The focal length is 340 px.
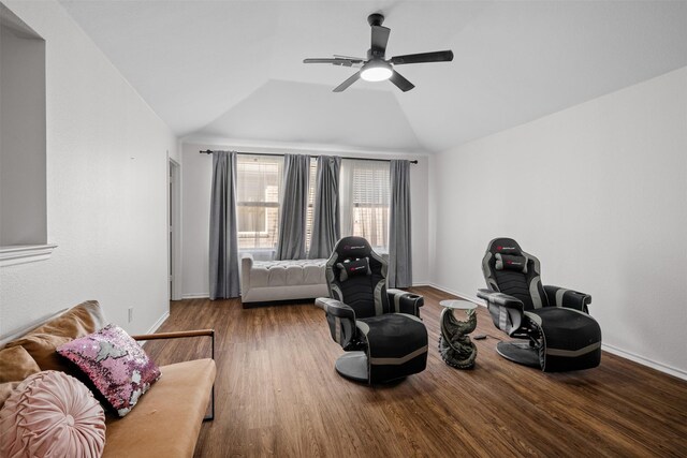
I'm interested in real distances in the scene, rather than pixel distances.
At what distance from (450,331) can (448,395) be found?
0.62 m

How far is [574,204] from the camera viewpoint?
11.9 ft

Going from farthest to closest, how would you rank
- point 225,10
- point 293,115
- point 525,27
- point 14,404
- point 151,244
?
point 293,115, point 151,244, point 525,27, point 225,10, point 14,404

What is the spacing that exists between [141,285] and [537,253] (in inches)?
174

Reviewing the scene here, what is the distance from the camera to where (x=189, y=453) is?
4.30 feet

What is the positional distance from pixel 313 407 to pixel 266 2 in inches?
116

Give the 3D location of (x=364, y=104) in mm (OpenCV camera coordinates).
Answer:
(302, -1797, 4863)

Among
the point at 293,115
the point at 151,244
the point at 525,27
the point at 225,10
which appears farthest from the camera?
the point at 293,115

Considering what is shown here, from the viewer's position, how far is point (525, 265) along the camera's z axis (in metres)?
3.39

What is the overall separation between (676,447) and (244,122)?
17.4ft

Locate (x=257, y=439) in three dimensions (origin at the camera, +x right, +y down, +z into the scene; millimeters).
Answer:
(-502, 1222, 1958)

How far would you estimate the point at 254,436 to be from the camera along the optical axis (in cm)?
199

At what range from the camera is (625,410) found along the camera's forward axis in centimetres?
224

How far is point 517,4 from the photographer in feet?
8.95

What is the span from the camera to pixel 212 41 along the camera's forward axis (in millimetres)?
2740

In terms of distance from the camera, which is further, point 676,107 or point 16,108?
point 676,107

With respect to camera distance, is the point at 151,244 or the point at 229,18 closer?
the point at 229,18

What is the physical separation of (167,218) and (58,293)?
2509 mm

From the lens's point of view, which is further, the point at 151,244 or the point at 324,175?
the point at 324,175

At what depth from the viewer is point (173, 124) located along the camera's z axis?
14.3 ft

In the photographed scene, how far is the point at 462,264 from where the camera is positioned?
17.9ft

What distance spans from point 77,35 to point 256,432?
2.67 m

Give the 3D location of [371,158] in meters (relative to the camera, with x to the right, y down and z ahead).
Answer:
(0.51, -1.27, 6.05)
